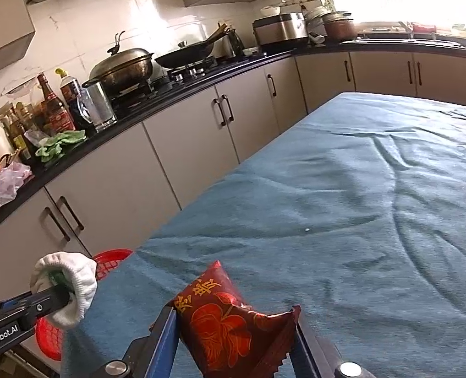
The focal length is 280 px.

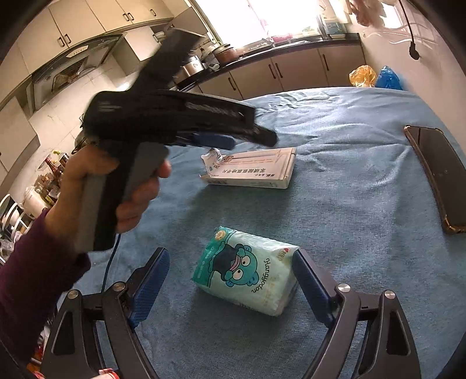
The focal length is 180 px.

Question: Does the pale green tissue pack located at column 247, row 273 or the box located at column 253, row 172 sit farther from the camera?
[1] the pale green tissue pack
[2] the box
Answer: 2

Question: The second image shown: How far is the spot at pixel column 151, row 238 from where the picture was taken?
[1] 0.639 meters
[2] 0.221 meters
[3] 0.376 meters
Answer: 2

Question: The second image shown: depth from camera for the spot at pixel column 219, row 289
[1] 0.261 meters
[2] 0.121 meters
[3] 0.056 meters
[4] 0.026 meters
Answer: 2

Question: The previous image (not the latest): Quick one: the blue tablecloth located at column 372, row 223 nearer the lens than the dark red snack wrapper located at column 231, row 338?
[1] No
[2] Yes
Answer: 1

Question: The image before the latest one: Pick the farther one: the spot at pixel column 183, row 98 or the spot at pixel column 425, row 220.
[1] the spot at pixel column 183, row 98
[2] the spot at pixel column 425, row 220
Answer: 1

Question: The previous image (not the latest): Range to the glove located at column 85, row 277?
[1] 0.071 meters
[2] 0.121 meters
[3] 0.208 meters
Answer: 3

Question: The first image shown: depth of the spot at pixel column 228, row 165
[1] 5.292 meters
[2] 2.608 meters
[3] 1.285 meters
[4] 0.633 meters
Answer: 3

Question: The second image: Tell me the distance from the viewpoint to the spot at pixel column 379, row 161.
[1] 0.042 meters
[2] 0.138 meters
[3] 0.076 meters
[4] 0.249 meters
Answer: 2

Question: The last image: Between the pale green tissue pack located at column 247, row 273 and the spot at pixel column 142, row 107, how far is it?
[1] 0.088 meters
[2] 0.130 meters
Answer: 2

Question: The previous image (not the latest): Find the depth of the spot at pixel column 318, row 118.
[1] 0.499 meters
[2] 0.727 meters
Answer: 1

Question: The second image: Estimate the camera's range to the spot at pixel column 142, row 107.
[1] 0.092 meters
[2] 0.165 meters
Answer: 1

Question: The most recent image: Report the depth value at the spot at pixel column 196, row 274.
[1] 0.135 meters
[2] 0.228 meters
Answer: 1

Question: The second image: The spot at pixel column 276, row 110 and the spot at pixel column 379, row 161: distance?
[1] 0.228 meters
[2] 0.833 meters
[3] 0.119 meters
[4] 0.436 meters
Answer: 1

